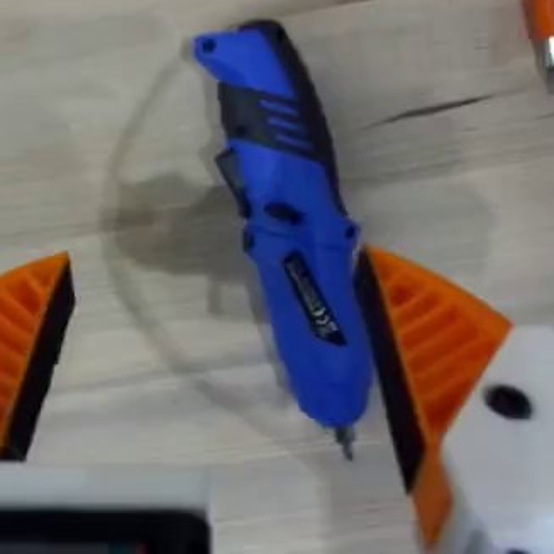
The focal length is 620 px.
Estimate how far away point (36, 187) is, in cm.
33.2
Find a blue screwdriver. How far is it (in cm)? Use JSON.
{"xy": [278, 158], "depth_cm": 28.5}
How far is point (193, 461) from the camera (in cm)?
35.9
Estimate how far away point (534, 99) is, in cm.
30.9
